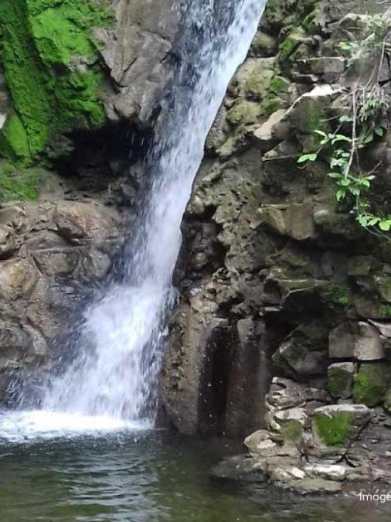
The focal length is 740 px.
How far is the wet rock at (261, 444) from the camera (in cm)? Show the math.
Opposite edges: (243, 443), (278, 443)
Actual size ≈ 35.3 cm
Apparent size = 278 - 243 = 35 px
Distance from the camera = focal length * actual size / apparent size = 740 * 35.3 / 35 = 746.3 cm
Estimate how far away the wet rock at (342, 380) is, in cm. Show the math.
Opposite edges: (342, 362), (342, 399)
Actual size ≈ 38.3 cm
Apparent size = 399 - 362 = 37 px
Distance from the camera = focal length * actual size / apparent size = 740 * 38.3 / 37 = 766.0 cm
